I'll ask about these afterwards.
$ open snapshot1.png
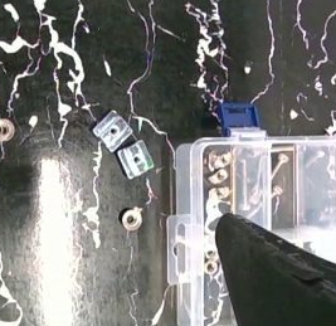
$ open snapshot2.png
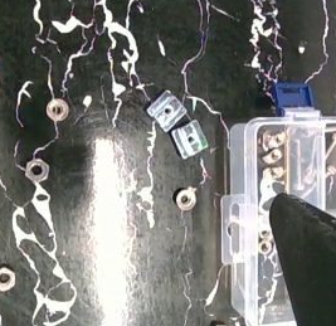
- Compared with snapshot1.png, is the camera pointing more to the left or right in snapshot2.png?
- Left.
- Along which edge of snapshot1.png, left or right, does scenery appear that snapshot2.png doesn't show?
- Right.
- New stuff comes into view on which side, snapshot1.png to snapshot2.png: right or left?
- Left.
